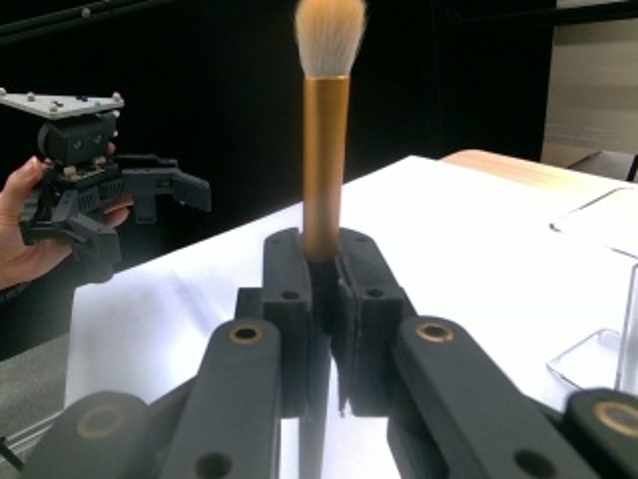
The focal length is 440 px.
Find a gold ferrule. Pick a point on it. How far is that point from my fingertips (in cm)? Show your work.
Where the fingertips would meet: pixel (312, 264), depth ~ 11.2 cm
Gold ferrule: pixel (323, 90), depth ~ 7.9 cm
Ahead = object depth - fingertip depth = 7.9 - 11.2 = -3.3 cm
Right of the fingertips ~ 0.0 cm
Down from the fingertips ~ -3.3 cm
Straight-line distance = sqrt(ahead**2 + right**2 + down**2) = sqrt((-3.3)**2 + 0.0**2 + (-3.3)**2) = 4.7 cm
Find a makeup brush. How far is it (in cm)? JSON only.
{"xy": [318, 36], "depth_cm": 7.5}
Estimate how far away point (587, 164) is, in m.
1.831
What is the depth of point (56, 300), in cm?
140.2
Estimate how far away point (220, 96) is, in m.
1.199
